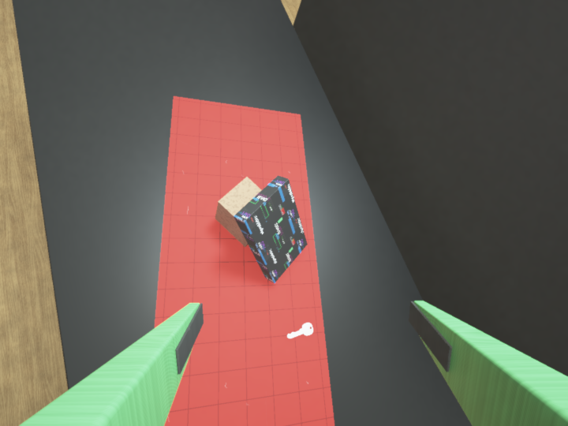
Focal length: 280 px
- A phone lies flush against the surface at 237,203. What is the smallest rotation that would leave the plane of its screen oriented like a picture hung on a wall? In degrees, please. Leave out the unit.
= 90
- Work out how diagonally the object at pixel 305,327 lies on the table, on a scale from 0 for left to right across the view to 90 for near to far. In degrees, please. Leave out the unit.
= 18
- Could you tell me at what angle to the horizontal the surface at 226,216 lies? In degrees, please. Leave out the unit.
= 90
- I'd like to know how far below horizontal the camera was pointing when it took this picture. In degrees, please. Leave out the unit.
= 63
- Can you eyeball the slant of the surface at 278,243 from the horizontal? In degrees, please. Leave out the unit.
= 51
